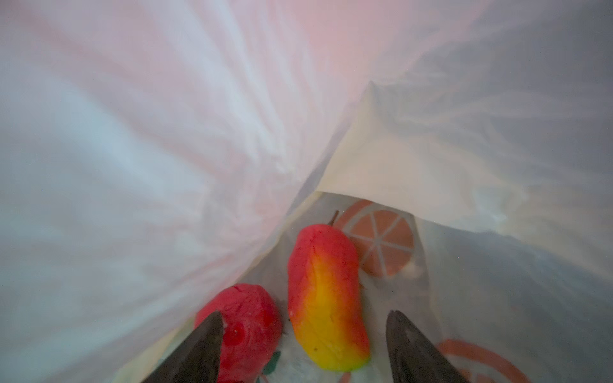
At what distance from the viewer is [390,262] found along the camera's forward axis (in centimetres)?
14.6

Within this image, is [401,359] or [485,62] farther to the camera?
[485,62]

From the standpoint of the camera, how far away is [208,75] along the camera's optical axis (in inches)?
9.99

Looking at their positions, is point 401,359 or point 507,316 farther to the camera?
point 507,316

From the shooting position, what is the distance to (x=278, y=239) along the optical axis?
0.227 metres

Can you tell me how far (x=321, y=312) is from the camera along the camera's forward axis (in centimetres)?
12.1

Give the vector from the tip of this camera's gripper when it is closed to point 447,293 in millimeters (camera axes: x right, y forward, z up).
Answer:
(80, 25, 0)

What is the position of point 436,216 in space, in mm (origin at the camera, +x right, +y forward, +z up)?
(86, 140, -12)

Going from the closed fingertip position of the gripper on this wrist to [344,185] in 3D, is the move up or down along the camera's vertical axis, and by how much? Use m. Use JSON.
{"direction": "up", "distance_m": 0.060}

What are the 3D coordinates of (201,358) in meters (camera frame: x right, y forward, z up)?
(-0.035, 0.074, -0.052)

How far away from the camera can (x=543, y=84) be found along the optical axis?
0.444ft

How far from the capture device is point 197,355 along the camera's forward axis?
7.0cm

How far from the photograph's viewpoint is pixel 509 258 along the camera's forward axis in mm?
110

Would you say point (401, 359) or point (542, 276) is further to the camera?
point (542, 276)

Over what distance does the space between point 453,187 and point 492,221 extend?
0.092ft

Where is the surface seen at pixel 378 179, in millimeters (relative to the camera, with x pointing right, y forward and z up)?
(62, 178, 13)

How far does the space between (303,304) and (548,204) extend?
0.454 ft

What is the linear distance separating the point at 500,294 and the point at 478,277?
0.034ft

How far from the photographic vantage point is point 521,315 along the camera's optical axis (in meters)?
0.100

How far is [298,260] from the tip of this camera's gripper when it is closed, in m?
0.048

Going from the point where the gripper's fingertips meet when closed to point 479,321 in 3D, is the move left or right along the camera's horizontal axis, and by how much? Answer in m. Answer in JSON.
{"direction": "right", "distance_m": 0.088}

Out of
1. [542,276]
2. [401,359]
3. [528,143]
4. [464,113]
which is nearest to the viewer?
[401,359]

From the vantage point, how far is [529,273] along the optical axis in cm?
10.4

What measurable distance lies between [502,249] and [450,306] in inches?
1.55

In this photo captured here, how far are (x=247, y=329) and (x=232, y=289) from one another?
3.0cm

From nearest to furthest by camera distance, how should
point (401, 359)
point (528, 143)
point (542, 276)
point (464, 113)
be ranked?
point (401, 359)
point (542, 276)
point (528, 143)
point (464, 113)

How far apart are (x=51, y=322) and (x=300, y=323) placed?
0.293m
